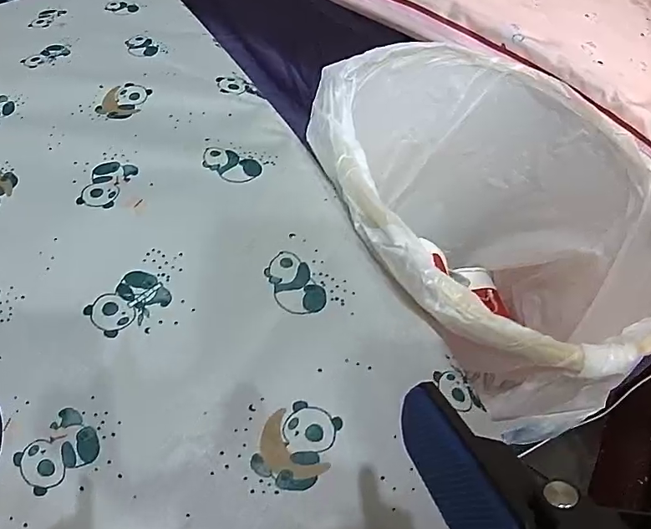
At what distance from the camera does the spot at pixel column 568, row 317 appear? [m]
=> 0.386
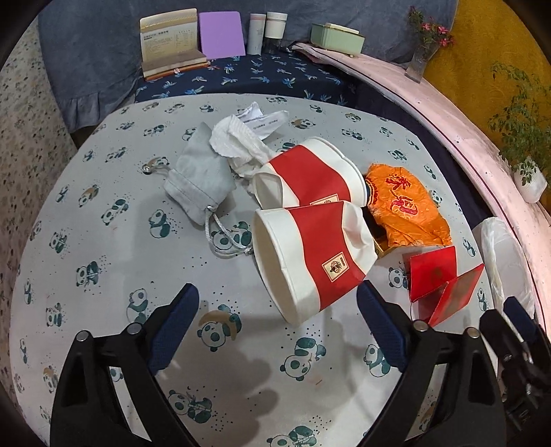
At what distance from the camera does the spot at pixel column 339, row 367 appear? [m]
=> 0.130
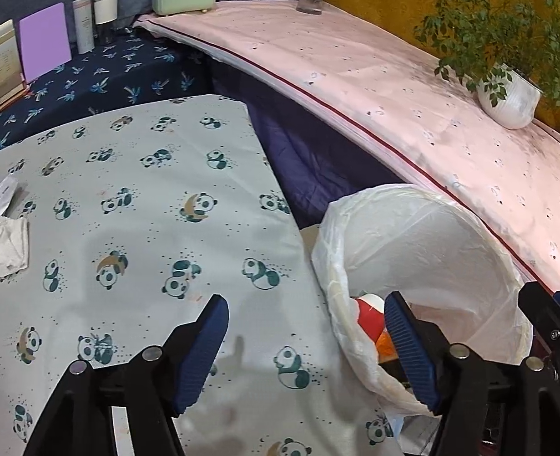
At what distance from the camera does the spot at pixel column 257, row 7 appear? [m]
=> 0.728
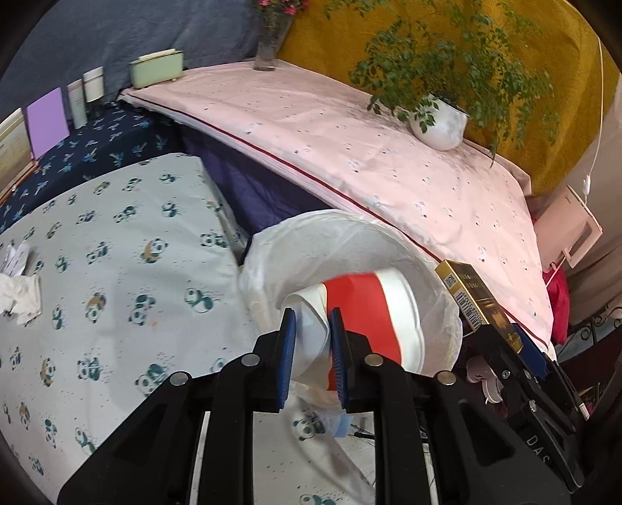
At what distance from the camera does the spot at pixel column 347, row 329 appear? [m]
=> 0.126
